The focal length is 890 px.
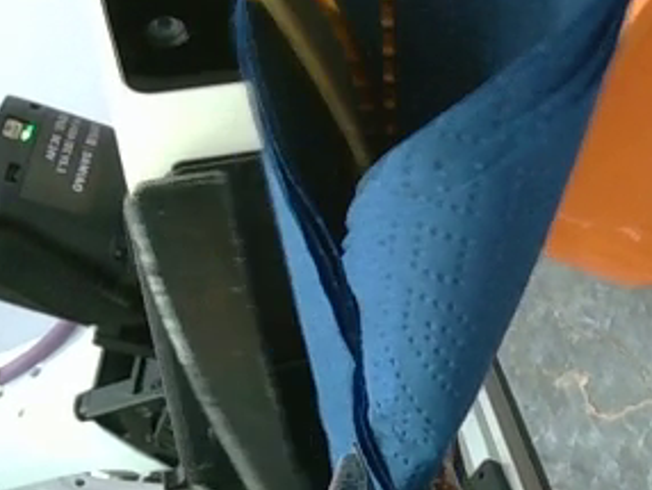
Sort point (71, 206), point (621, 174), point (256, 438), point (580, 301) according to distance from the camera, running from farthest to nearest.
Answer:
1. point (580, 301)
2. point (621, 174)
3. point (71, 206)
4. point (256, 438)

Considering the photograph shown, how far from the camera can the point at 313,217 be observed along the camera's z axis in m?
0.129

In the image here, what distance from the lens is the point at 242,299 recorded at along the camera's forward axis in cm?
19.5

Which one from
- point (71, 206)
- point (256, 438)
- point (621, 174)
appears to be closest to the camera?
point (256, 438)

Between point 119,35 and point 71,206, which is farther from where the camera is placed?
point 71,206

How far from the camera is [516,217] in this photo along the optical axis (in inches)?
4.21

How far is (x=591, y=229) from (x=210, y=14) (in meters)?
0.340

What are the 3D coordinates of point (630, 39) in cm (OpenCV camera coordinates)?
(14.0, -9.4, 41.2)

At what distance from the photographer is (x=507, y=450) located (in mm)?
653

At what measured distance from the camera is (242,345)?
192 millimetres

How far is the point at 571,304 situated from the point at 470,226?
0.571 meters

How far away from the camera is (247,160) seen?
20.7 centimetres

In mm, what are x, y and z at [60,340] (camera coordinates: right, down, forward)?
(-112, 41, 388)

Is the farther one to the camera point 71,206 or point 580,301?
point 580,301

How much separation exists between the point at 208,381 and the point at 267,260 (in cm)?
3.0

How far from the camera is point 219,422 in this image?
188mm

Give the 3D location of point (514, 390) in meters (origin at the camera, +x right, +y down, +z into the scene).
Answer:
(0.146, 0.113, 0.677)

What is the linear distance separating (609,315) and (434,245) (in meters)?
0.531

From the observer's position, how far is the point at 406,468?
12.2 centimetres

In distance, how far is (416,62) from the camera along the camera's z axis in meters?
0.123

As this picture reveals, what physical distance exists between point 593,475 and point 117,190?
15.75 inches

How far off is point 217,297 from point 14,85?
0.547m
